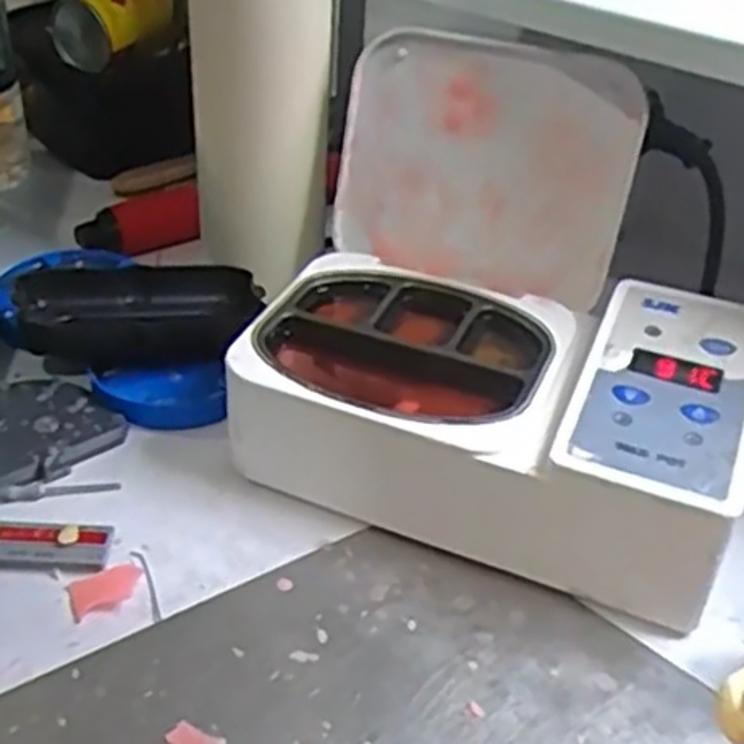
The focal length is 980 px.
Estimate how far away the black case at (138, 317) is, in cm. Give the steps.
Edge pixels: (15, 319), (264, 309)
Real size ≈ 11.8 cm
Apparent size = √((264 - 15)² + (319 - 309)²) = 249 px
Distance = focal length · real size / apparent size = 980 · 11.8 / 249 = 46.4 cm
